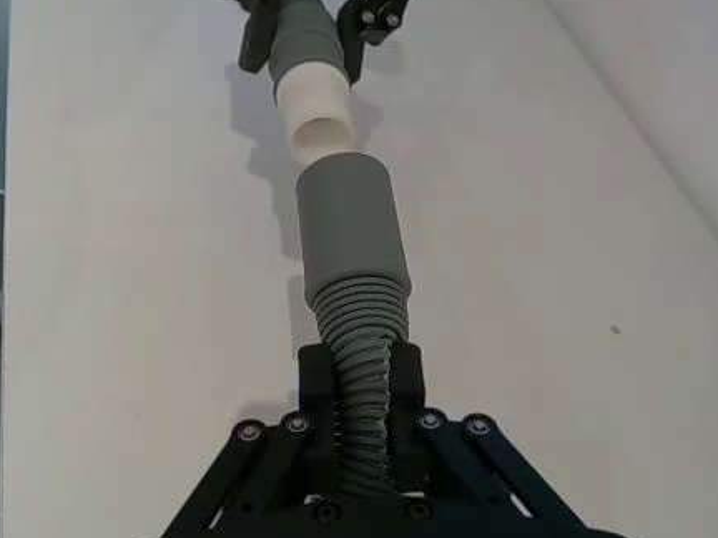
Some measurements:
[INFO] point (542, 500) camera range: 133 millimetres.
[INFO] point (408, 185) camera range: 429 millimetres.
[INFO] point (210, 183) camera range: 344 millimetres.
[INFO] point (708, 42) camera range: 545 millimetres.
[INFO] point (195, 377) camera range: 268 millimetres.
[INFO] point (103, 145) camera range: 334 millimetres.
